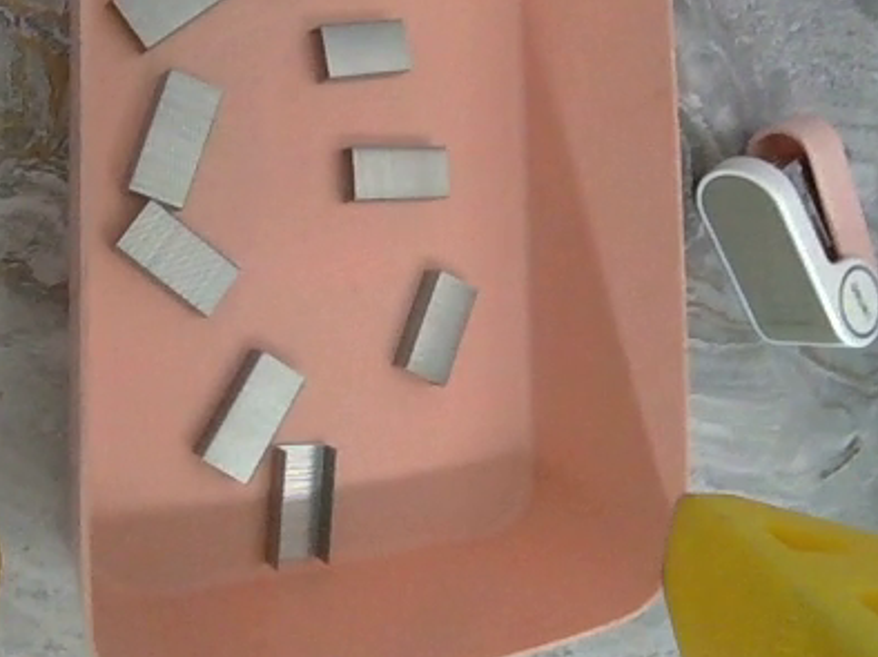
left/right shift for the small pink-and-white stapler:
right: 0.13 metres
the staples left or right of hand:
left
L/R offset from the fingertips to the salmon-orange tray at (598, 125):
right: 0.06 metres
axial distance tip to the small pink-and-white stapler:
0.15 metres
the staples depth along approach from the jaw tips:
0.10 metres
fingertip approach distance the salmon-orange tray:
0.13 metres
